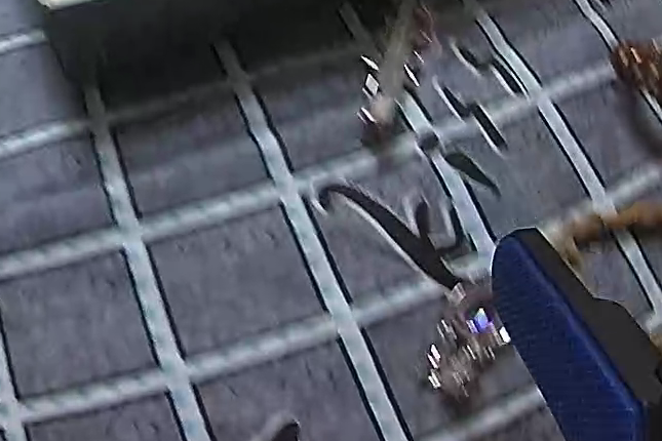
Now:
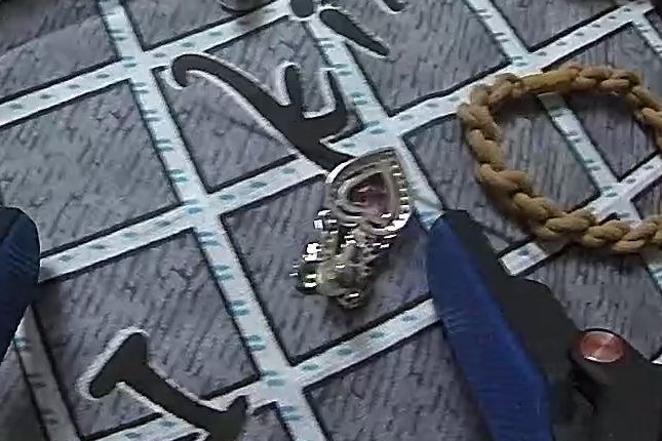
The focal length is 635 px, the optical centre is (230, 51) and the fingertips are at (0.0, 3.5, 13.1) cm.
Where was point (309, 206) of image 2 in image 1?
[432, 318]
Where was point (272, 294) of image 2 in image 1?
[400, 389]
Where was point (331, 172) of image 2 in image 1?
[450, 291]
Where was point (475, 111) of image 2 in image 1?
[563, 241]
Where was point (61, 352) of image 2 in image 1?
[221, 434]
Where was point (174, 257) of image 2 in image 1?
[321, 358]
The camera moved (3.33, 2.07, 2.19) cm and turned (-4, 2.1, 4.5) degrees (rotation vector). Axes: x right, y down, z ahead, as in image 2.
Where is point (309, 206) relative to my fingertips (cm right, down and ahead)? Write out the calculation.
Same point in image 1: (432, 318)
Lens distortion: too large to triangulate
Depth by eye ≈ 12.8 cm
Right of the camera = (x - centre x) × depth / focal length = (309 - 230) × 12.8 / 635 = 1.6 cm
Down from the camera = (y - centre y) × depth / focal length = (206 - 51) × 12.8 / 635 = 3.1 cm
Offset = (right, down, depth) - fingertips = (1.6, 3.1, 12.8) - (0.0, 3.5, 13.1) = (1.6, -0.4, -0.3) cm
If I closed now, would that point be between the fingertips? yes
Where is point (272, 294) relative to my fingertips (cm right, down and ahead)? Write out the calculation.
Same point in image 1: (400, 389)
Lens distortion: too large to triangulate
Depth by eye ≈ 11.8 cm
Right of the camera ≈ 0.8 cm
Down from the camera ≈ 4.8 cm
Offset = (right, down, depth) - fingertips = (0.8, 4.8, 11.8) - (0.0, 3.5, 13.1) = (0.8, 1.3, -1.3) cm
If I closed now, would that point be between the fingertips? yes
